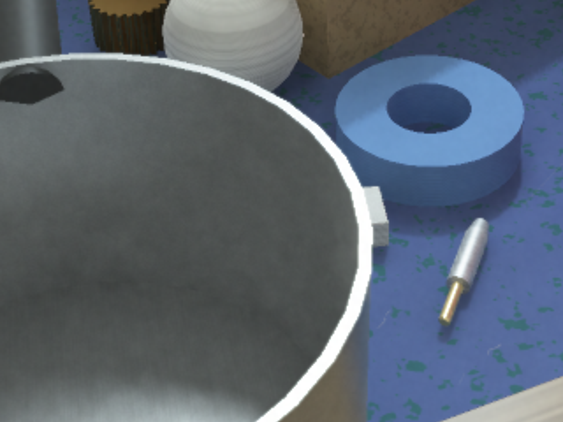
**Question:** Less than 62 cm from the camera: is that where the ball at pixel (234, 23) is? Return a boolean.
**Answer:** true

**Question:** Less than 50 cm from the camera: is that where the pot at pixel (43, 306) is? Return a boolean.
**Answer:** true

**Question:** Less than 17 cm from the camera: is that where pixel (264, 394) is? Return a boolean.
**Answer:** false

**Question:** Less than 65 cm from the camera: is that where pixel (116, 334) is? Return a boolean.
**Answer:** true

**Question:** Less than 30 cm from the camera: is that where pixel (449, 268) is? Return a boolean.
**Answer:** false

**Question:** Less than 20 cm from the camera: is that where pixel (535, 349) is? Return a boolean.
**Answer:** false

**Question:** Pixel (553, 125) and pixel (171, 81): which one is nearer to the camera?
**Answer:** pixel (171, 81)

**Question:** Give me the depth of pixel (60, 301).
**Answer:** 42.7 cm

